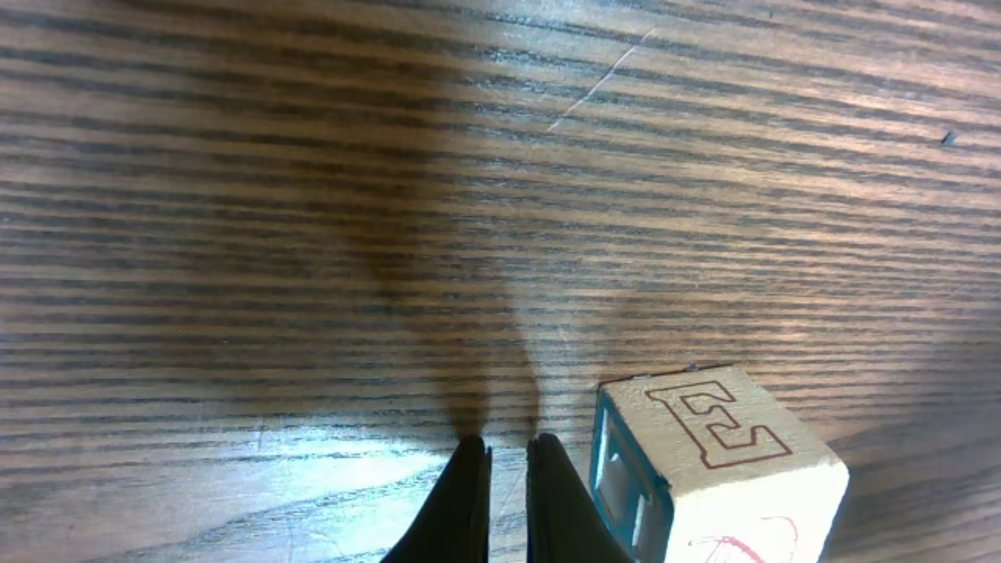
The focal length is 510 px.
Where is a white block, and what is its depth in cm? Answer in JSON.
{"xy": [721, 482], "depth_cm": 7.6}
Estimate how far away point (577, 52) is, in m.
0.073
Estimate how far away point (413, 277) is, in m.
0.082
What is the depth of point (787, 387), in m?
0.112
